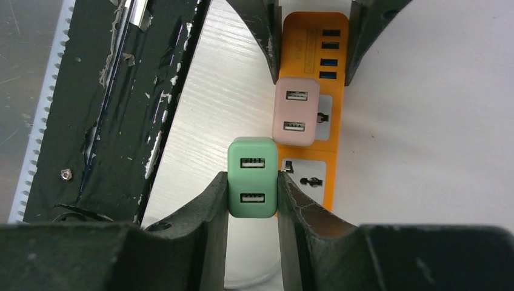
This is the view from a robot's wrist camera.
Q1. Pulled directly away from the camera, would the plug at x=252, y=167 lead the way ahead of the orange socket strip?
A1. no

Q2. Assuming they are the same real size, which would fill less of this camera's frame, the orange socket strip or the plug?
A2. the orange socket strip

